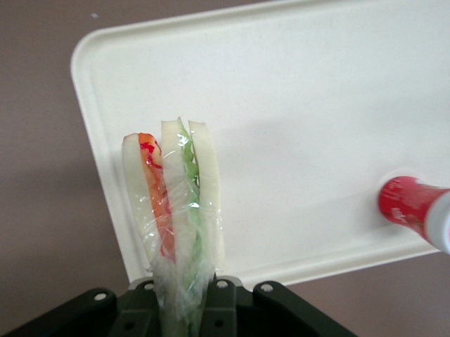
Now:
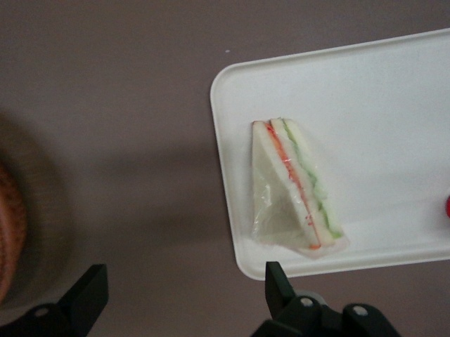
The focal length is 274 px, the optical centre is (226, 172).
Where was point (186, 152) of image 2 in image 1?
[52, 151]
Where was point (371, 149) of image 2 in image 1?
[288, 137]
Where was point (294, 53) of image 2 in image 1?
[182, 17]
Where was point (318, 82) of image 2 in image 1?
[215, 55]
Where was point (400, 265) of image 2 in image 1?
[334, 275]
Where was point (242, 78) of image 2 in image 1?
[117, 51]
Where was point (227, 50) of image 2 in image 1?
[93, 14]
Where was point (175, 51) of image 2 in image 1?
[17, 12]
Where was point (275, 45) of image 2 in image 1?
[156, 7]
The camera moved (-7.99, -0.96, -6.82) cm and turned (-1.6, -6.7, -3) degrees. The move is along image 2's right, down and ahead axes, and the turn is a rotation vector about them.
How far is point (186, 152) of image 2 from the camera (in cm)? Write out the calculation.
In image 1: (52, 151)
Lens distortion: small
Without the rotation = (52, 151) rotated by (1.6, 6.7, 3) degrees = (95, 137)
Shift in x = 95 - 186 = -91 px
Pixels from centre = 95 - 226 = -131 px
Depth = (focal length · move right - pixels from centre · move ahead) / shift = (274 · (-7.99) - (-131) · (-6.82)) / (-91) = (-2189.26 - 893.42) / (-91) = -3082.68 / (-91) = 33.9 cm
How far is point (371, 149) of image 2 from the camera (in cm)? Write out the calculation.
In image 1: (288, 137)
Lens distortion: small
Without the rotation = (288, 137) rotated by (1.6, 6.7, 3) degrees = (325, 132)
Shift in x = 325 - 371 = -46 px
Pixels from centre = 325 - 226 = 99 px
Depth = (focal length · move right - pixels from centre · move ahead) / shift = (274 · (-7.99) - 99 · (-6.82)) / (-46) = (-2189.26 - (-675.18)) / (-46) = -1514.08 / (-46) = 32.9 cm
